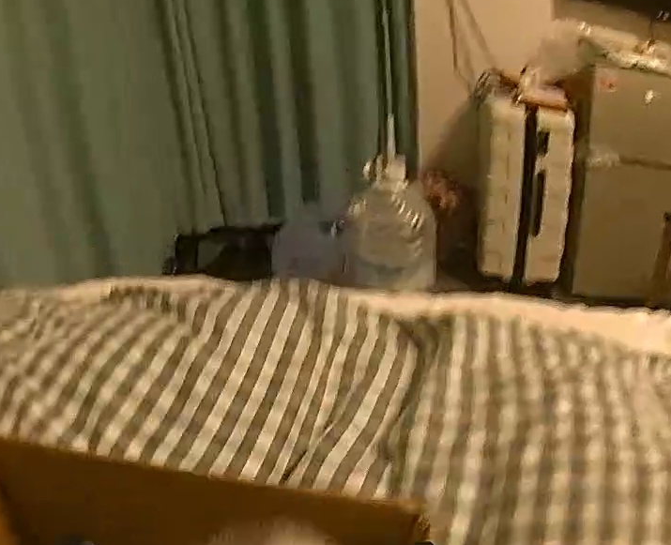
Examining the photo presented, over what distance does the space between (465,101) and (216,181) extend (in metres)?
1.040

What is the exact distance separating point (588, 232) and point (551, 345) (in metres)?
1.555

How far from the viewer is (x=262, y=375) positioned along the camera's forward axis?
0.399 metres

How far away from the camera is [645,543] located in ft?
0.784

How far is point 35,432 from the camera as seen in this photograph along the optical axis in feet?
1.049

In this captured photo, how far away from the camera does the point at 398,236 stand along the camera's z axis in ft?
5.283

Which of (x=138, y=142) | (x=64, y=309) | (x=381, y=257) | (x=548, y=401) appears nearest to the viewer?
(x=548, y=401)

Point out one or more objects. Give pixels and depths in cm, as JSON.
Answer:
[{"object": "checked quilt", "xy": [532, 407], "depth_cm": 34.1}]

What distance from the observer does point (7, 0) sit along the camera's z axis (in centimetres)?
112.0

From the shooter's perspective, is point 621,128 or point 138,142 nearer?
point 621,128

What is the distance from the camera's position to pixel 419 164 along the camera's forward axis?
2215 millimetres

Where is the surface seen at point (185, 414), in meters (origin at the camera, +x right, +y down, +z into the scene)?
(-0.098, 0.091, 0.361)

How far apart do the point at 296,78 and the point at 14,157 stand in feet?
3.985

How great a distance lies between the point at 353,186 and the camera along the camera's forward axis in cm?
230.0

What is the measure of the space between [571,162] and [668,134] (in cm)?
38.1

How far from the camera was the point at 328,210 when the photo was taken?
218.8 cm

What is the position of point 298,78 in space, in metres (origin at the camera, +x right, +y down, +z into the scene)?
(-0.119, -0.755, 2.155)

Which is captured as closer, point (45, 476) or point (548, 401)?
point (45, 476)
